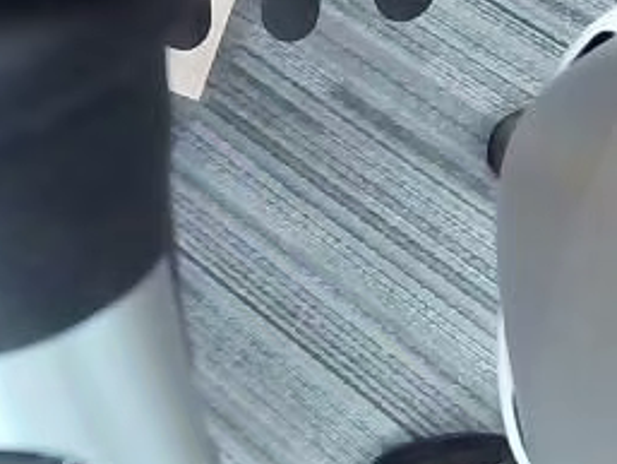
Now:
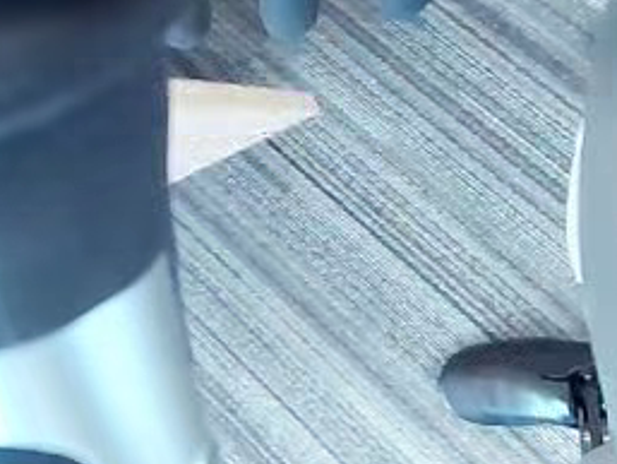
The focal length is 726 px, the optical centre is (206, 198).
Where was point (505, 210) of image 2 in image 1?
[416, 306]
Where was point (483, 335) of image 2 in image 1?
[406, 435]
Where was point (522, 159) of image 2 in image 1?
[426, 255]
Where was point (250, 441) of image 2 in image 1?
out of view
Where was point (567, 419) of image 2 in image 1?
out of view
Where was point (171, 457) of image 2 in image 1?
on the gripper
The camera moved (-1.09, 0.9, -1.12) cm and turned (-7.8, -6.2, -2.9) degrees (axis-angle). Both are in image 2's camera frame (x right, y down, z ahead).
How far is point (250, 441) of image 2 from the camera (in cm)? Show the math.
Match in image 1: out of view, so can't triangulate
Depth ≈ 69.7 cm
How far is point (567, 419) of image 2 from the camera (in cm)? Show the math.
Match in image 1: out of view, so can't triangulate
Depth ≈ 56.0 cm
